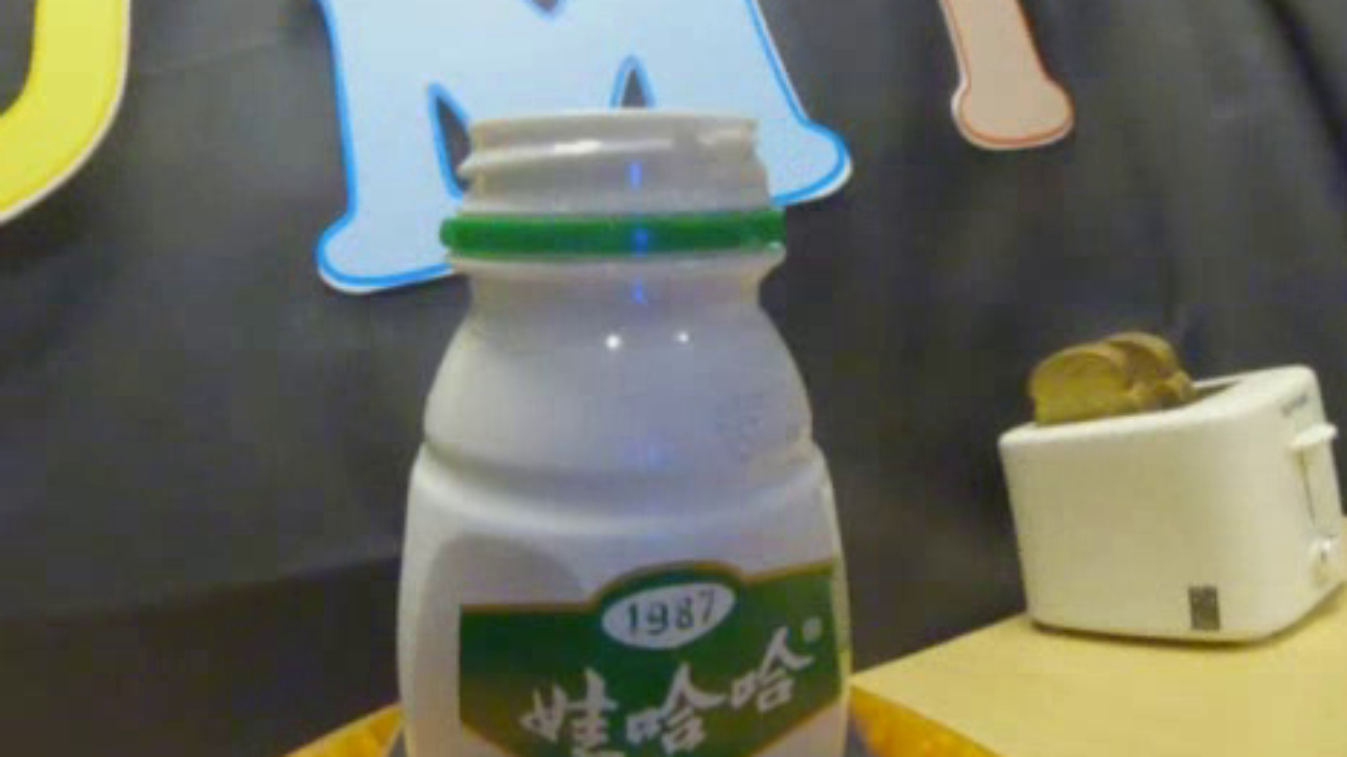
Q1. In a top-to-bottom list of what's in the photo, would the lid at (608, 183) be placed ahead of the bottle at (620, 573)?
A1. yes

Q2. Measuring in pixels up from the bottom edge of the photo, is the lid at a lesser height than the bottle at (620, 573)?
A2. no

